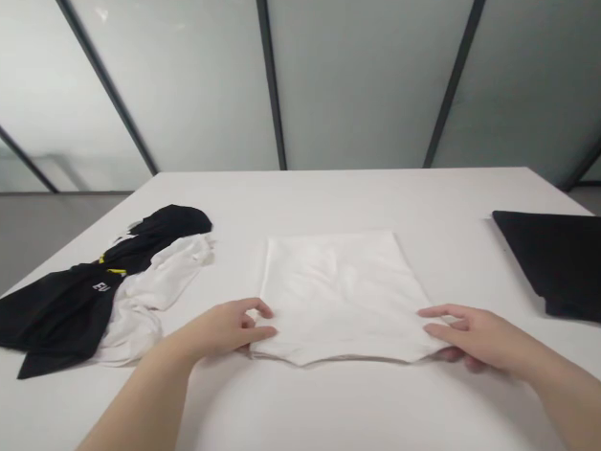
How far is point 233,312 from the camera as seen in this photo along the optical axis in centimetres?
39.8

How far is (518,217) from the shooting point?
0.671 m

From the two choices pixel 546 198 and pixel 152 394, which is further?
pixel 546 198

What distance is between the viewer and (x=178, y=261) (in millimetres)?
580

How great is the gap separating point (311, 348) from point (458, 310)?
21.8 centimetres

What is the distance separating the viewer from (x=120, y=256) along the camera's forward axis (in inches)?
24.11

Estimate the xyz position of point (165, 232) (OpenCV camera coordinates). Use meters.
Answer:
(-0.312, 0.024, 0.682)

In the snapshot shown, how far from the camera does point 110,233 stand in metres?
0.717

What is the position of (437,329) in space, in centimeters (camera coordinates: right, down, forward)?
(18.6, 18.7, 38.9)

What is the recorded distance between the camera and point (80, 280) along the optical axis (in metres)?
0.549

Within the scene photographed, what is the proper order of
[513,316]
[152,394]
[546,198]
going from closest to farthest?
[152,394]
[513,316]
[546,198]

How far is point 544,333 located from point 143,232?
776mm

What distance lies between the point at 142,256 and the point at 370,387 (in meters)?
0.517

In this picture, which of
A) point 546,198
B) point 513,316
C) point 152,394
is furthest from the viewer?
point 546,198

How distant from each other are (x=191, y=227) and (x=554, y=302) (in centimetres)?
71.7

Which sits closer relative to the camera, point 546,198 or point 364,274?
point 364,274

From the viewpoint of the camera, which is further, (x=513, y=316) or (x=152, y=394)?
(x=513, y=316)

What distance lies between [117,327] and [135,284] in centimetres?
11.4

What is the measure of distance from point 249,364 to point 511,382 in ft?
1.109

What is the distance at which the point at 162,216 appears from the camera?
29.41 inches

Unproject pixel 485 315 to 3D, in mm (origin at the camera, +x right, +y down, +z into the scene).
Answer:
(240, 155, 375)

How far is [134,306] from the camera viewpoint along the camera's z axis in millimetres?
486

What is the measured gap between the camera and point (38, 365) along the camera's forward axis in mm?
400
